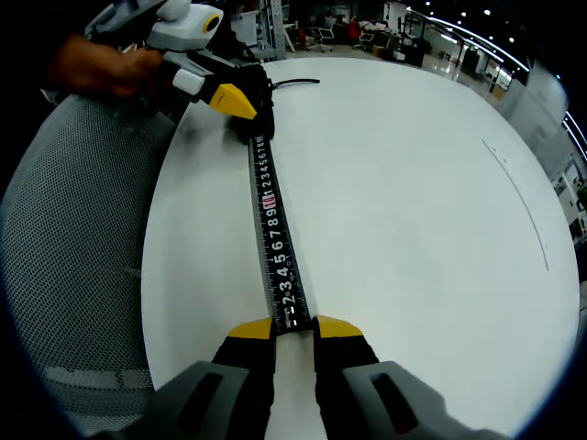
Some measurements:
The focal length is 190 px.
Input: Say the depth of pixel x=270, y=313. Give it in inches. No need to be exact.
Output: About 5 in.
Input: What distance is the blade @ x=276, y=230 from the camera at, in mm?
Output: About 139 mm.
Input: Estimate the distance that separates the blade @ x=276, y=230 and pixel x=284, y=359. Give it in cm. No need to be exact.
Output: About 9 cm.
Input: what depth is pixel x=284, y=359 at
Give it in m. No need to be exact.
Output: About 0.11 m.
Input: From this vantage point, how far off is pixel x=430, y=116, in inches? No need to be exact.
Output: About 10 in.
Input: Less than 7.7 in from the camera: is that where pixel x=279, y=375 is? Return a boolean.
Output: True
